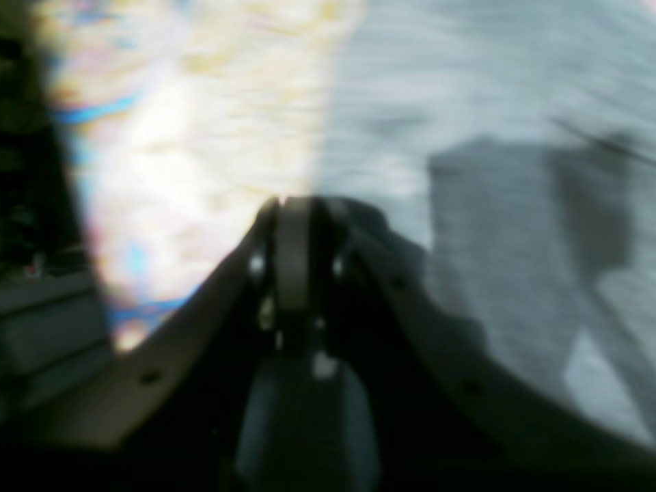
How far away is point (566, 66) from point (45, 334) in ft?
0.766

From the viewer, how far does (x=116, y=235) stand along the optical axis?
0.143 m

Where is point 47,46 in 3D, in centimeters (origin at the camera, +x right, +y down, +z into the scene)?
(-10.9, -7.7, 13.8)

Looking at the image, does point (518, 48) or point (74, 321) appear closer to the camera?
point (518, 48)

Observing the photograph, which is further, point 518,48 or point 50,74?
point 50,74

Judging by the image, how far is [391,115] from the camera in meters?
0.113

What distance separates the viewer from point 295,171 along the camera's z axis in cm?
12.3

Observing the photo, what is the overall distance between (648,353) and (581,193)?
0.048m

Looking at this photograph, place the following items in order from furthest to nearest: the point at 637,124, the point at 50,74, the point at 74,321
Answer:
1. the point at 74,321
2. the point at 50,74
3. the point at 637,124

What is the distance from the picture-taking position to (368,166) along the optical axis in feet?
0.384

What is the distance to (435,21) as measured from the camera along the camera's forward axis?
0.107 meters

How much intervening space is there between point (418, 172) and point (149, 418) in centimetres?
9.4

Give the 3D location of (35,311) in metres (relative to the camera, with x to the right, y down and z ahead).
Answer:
(-0.144, 0.032, 0.175)

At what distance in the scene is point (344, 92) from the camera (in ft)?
0.379

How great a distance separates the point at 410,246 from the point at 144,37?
11.7 centimetres

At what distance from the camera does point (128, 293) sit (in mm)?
145

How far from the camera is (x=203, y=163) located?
0.130 m

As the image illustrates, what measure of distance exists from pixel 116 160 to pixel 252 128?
5.7 cm

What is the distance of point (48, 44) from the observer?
13.8 cm

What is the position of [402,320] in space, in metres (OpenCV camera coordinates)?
(0.014, 0.014, 0.071)

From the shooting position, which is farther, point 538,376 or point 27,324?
point 27,324

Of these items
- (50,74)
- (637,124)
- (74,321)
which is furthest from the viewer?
(74,321)

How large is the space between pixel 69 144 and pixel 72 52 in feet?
0.112
